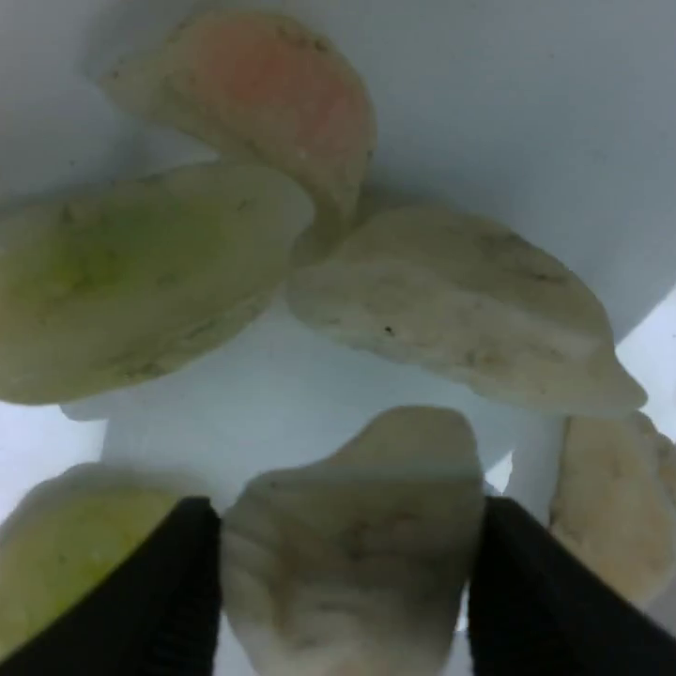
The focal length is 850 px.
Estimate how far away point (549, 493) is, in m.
0.17
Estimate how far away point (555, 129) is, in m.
0.16
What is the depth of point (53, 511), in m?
0.15
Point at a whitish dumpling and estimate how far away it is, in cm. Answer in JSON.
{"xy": [351, 529], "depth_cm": 10.3}
